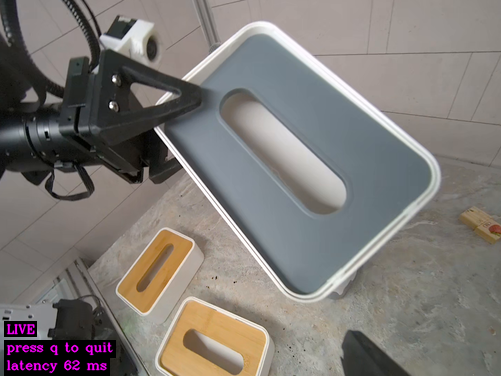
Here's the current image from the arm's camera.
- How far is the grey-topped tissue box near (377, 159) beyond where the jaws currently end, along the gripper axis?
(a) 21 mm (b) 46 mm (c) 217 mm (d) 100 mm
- d
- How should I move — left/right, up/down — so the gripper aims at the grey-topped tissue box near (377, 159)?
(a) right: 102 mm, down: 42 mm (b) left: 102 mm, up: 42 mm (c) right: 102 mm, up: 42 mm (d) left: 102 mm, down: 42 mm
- c
